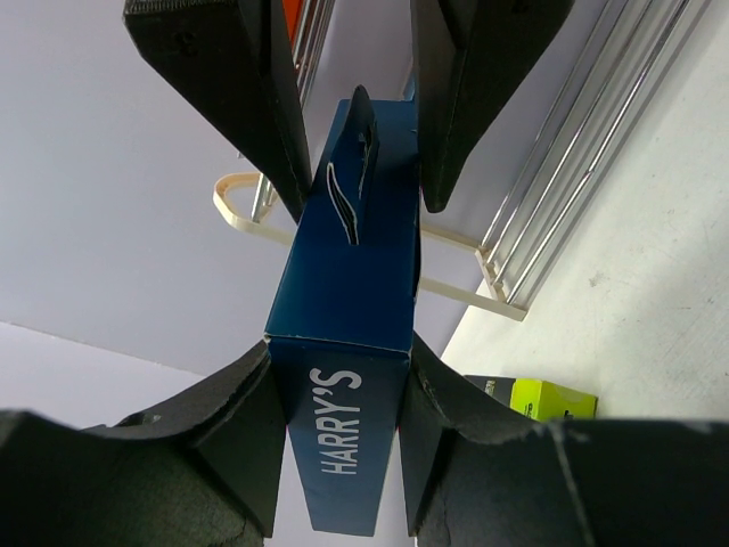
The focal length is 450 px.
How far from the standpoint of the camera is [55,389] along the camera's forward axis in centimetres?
74.3

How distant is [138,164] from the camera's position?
2.207ft

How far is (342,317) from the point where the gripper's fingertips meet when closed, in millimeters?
47

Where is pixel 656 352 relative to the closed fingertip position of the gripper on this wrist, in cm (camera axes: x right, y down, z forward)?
(22.8, 3.9, 18.6)

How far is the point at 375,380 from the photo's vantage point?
105 mm

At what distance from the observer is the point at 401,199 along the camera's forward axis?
0.129m

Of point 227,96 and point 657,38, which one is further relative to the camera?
point 657,38

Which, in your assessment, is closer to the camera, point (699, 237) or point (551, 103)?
point (699, 237)

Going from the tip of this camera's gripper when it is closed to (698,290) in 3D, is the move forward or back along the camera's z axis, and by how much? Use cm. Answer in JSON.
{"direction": "forward", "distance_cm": 16.6}

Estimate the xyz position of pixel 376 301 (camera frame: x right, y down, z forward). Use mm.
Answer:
(3, 5, 105)

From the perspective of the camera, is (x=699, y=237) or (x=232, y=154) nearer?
(x=699, y=237)

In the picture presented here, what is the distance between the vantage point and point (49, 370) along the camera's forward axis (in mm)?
769

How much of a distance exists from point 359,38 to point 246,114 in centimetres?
55.9

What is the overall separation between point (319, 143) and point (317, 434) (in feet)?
1.908

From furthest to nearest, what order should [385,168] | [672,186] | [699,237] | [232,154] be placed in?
1. [232,154]
2. [672,186]
3. [699,237]
4. [385,168]

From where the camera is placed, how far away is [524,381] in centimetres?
40.2

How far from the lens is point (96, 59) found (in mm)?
605

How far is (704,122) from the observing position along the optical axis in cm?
36.0

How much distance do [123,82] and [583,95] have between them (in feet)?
2.020

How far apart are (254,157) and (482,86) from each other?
2.32 inches

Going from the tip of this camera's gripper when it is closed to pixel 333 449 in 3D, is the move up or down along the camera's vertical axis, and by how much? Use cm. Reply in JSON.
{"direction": "down", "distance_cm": 3.5}

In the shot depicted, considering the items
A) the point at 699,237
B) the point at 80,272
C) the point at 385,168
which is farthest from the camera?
the point at 80,272

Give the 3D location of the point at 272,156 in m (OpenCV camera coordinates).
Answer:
(-0.023, -0.032, 0.116)

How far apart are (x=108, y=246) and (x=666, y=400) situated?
0.779m

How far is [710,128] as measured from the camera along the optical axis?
352 millimetres

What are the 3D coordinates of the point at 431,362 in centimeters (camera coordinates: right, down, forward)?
(1.6, 2.0, 10.5)

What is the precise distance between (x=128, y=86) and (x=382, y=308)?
0.673m
